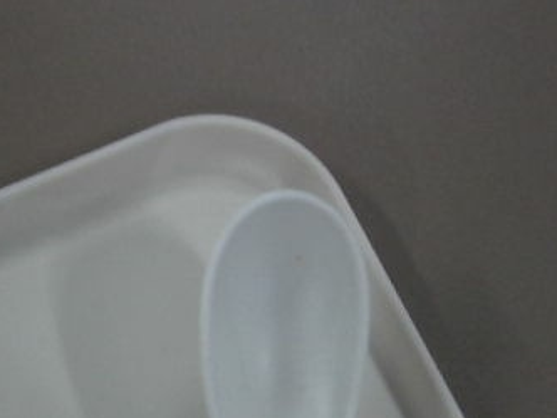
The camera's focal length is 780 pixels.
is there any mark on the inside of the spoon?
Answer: yes, there's a tiny dark speck on it.
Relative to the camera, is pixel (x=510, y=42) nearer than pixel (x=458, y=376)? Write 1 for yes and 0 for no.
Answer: 0
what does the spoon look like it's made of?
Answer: white plastic
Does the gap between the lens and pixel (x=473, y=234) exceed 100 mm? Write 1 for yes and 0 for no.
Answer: 1
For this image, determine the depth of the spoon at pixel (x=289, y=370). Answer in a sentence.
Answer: The camera is 183 mm from the spoon at pixel (x=289, y=370).
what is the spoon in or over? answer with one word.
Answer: tray
